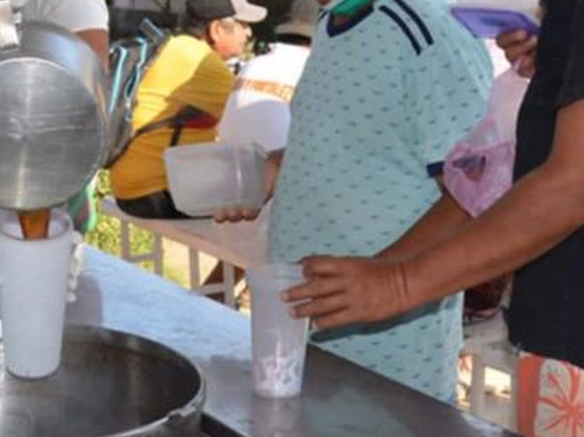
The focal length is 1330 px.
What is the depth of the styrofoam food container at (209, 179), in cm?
278.9
